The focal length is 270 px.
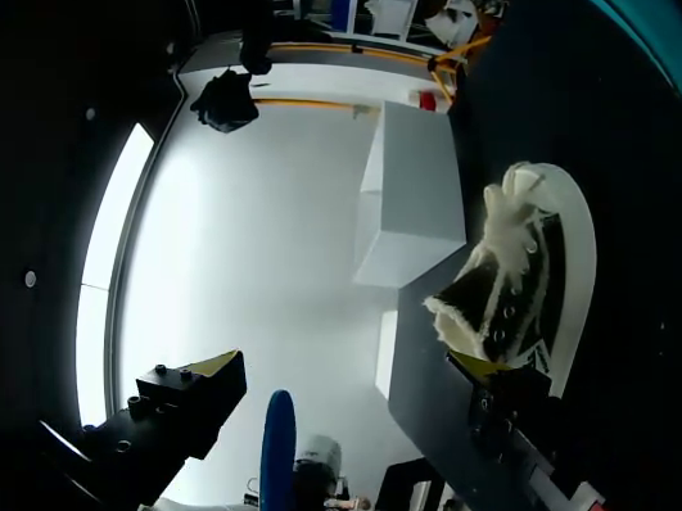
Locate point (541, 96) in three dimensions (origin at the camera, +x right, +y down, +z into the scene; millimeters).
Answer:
(221, -179, 200)

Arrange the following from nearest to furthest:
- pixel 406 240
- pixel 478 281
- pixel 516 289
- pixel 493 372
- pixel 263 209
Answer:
pixel 493 372, pixel 516 289, pixel 478 281, pixel 406 240, pixel 263 209

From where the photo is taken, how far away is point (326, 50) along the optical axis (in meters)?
1.756

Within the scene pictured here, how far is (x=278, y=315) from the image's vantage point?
5.221 feet

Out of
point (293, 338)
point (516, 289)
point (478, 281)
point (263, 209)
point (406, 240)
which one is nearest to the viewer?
point (516, 289)

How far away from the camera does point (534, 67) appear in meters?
0.197

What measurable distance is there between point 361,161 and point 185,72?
183.4 cm

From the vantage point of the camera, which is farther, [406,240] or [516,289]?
[406,240]

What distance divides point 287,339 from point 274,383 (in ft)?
0.959

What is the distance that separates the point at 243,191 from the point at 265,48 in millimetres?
1106

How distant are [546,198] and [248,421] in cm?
182.5

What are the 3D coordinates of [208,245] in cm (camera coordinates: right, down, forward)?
(-88.8, -6.8, 167.2)

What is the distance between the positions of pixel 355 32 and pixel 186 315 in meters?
2.458

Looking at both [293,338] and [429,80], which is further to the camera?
[429,80]

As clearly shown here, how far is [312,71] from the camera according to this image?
181.5 centimetres

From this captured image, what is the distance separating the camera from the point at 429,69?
1.589 meters

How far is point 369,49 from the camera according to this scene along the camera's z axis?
5.112ft

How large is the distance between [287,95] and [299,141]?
66.4 cm

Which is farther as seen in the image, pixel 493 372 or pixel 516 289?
pixel 516 289

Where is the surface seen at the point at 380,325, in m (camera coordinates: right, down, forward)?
(0.242, 0.427, 1.608)

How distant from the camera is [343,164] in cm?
183.4

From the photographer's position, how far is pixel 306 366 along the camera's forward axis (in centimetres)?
152.9

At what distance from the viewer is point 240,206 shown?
1.744 metres
